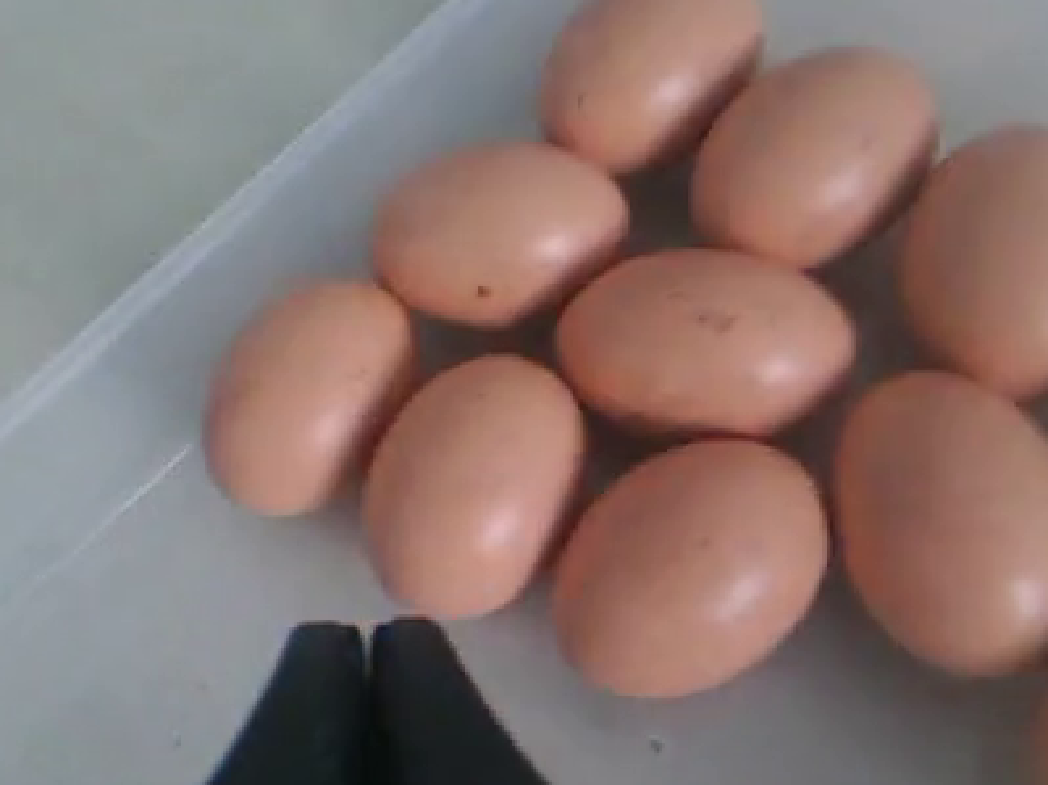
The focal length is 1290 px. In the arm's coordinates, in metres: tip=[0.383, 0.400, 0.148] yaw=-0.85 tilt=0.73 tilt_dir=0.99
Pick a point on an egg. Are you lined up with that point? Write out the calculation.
Egg: pixel (962, 515)
Going straight down, the gripper lands at: (518, 782)
Error right in the picture: about 0.081 m
Error up in the picture: about 0.044 m
Picture right, in the arm's axes = (cos(yaw), sin(yaw)) = (cos(-0.85), sin(-0.85)) = (0.660, -0.751)
Picture up, in the arm's axes = (-sin(yaw), cos(yaw)) = (0.751, 0.660)
Move = error right * picture right + error up * picture up = 0.081 * (0.660, -0.751) + 0.044 * (0.751, 0.660) = (0.087, -0.032) m
Target = tip + move = (0.383, 0.400) + (0.087, -0.032) = (0.470, 0.368) m
Distance to move = sqrt(0.087^2 + (-0.032)^2) = 0.093 m
Lined up (within 0.02 m)? 0.093 >= 0.02, so no
